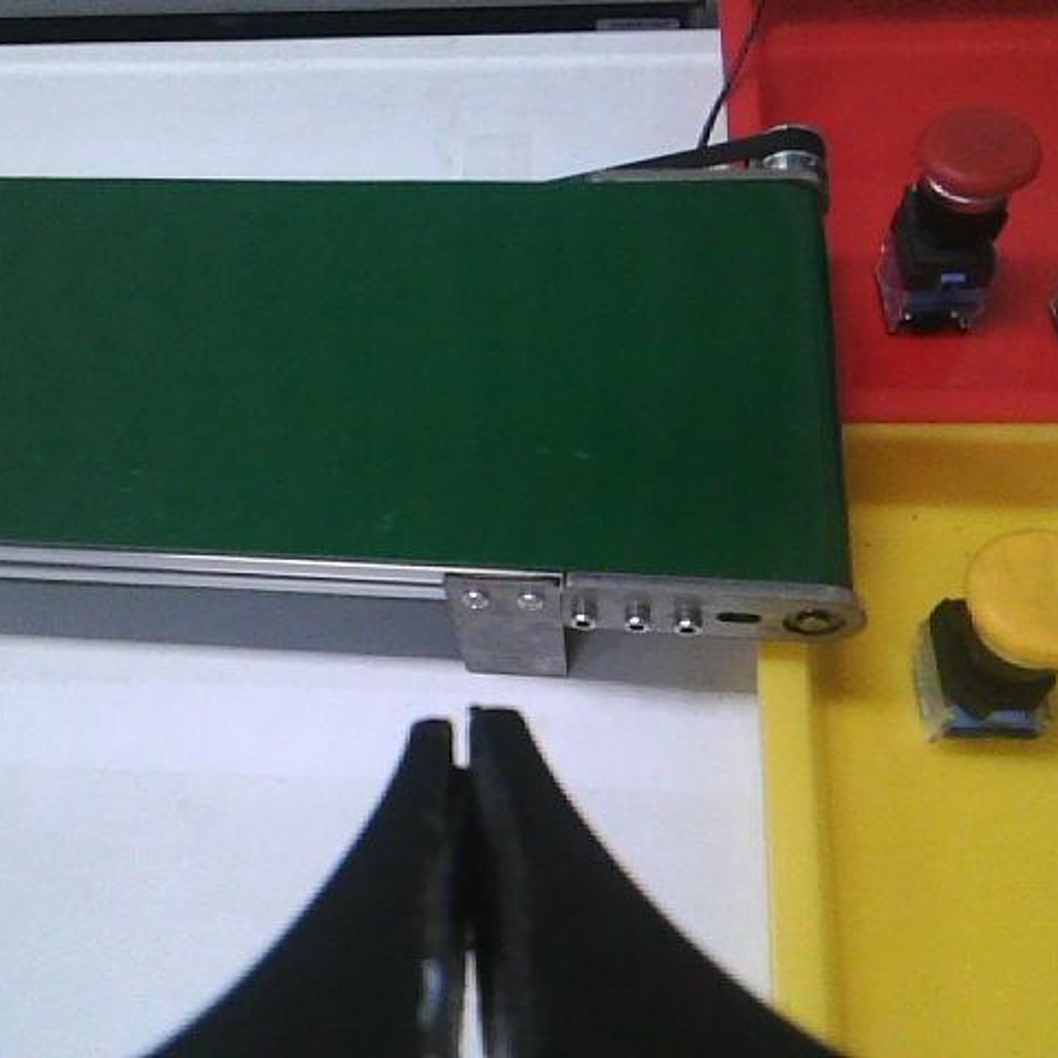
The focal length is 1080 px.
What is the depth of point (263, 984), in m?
0.068
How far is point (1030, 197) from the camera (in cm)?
43.7
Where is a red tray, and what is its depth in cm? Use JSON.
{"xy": [865, 71], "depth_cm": 48.3}
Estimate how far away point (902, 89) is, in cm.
47.5
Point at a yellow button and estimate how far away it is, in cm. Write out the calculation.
Pixel: (1045, 596)
Opposite edges: (1046, 532), (1046, 666)
Size in the image = 666 - 532 = 134 px
Physical size ≈ 3.6 cm
Depth = focal length · physical size / size in the image = 1080 · 3.6 / 134 = 29.0 cm
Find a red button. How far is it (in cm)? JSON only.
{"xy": [977, 153], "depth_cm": 34.8}
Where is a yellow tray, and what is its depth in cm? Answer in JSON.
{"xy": [973, 891], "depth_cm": 31.1}
